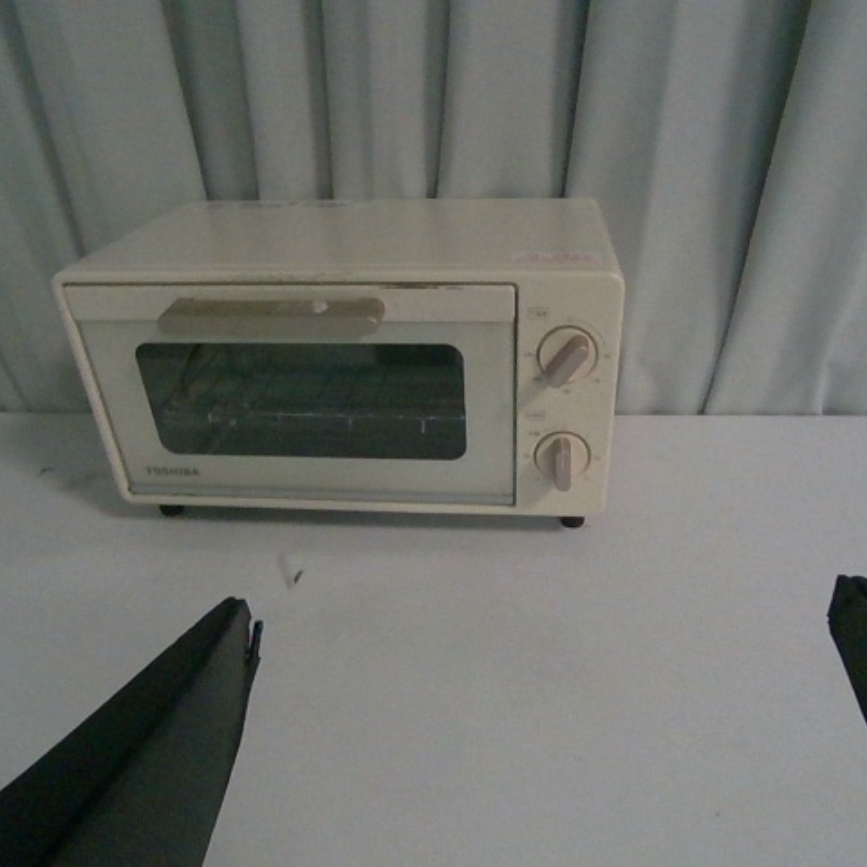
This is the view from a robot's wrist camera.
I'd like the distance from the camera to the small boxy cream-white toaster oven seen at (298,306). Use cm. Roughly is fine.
39 centimeters
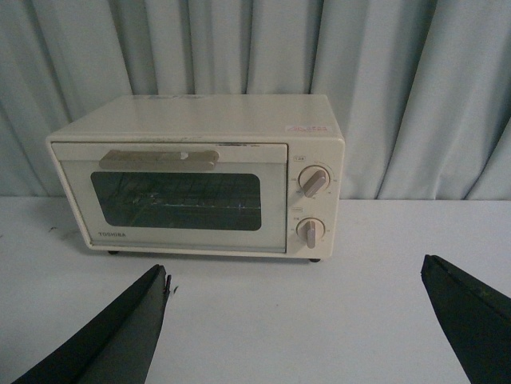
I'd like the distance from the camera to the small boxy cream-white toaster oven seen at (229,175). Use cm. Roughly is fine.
39 centimeters
